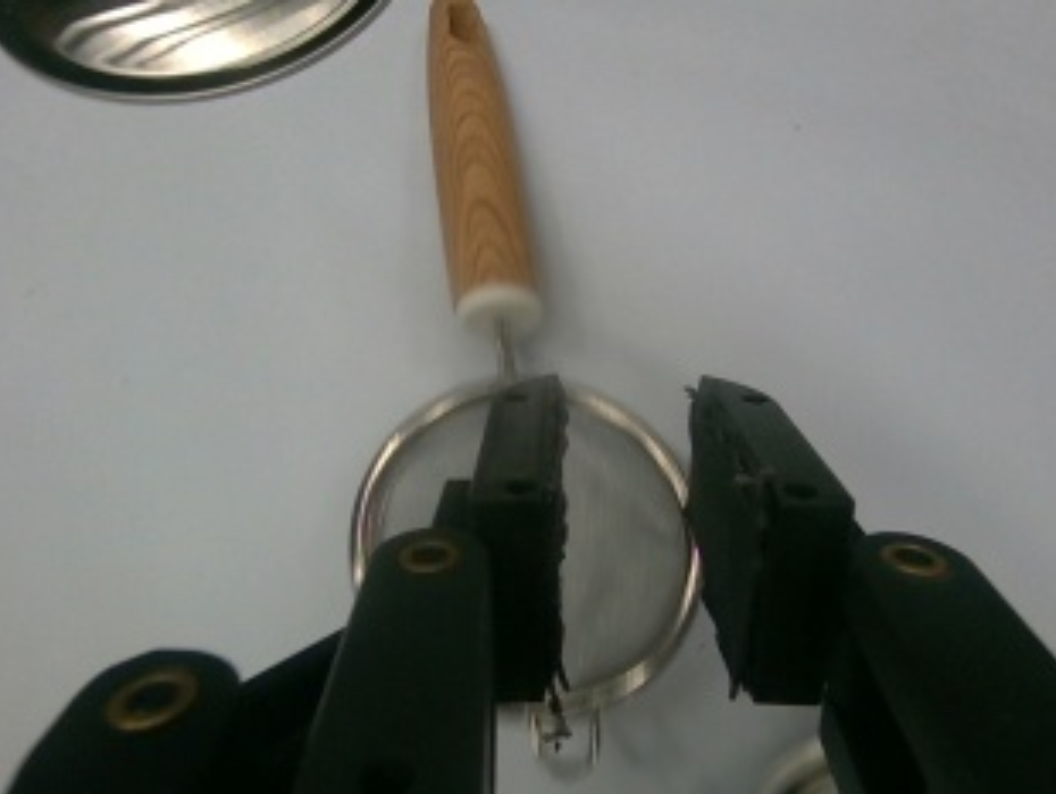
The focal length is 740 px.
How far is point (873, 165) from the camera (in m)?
0.215
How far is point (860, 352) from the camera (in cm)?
19.2
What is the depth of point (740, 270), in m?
0.202
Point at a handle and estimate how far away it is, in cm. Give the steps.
Location: (478, 168)
Edges: (438, 174), (516, 162)
Apparent size = sqrt((516 - 438)^2 + (174 - 162)^2) = 79 px
Physical size ≈ 2.0 cm
Distance = focal length * physical size / apparent size = 740 * 2.0 / 79 = 18.7 cm
